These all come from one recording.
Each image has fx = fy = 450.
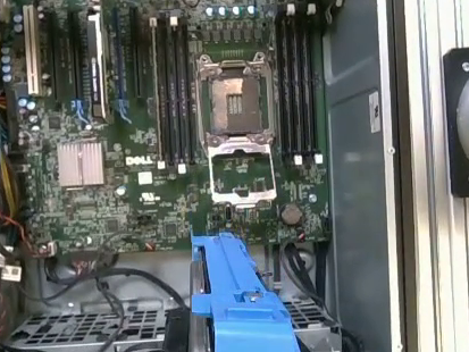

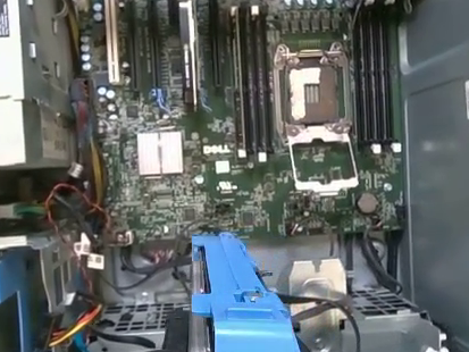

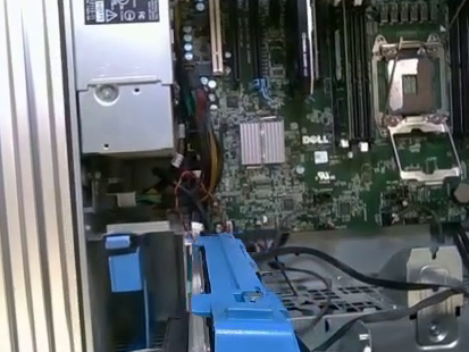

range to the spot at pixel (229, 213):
46.4 centimetres
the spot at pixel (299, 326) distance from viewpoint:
38.7 centimetres
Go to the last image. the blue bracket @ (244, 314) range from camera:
10.5 centimetres
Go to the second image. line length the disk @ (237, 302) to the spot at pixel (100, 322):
32.7 centimetres
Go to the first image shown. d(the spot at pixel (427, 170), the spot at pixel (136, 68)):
33.3 centimetres
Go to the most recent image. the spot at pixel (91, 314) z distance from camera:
30.6 centimetres
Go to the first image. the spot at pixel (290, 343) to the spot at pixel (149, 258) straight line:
37.7 centimetres
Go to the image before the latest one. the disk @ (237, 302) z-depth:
11.3 centimetres
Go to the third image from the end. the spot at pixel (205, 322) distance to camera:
12.2 centimetres
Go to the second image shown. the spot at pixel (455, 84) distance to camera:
39.7 centimetres
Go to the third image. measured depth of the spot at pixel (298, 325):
38.7 centimetres
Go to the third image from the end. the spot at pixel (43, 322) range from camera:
42.4 centimetres
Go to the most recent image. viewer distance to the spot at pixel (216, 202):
46.1 centimetres
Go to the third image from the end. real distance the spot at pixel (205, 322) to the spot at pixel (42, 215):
36.9 centimetres
